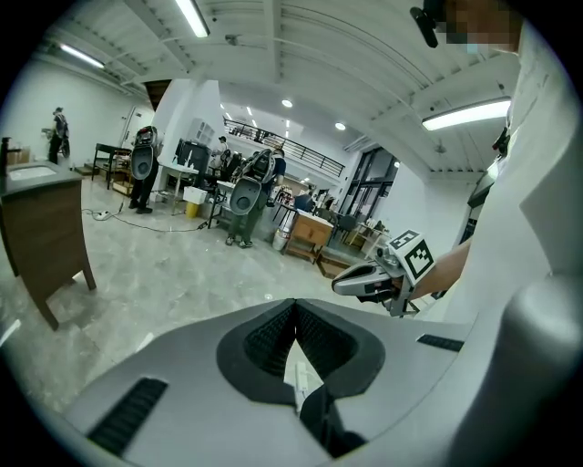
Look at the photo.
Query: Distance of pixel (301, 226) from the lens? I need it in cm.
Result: ~213.8 cm
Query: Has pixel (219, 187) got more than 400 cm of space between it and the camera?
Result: no
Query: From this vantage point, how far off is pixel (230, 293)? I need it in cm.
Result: ~111.4 cm
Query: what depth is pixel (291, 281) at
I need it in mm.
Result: ~1660 mm
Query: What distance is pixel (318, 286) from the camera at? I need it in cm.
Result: ~176.3 cm
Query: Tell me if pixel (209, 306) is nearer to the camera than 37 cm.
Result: no
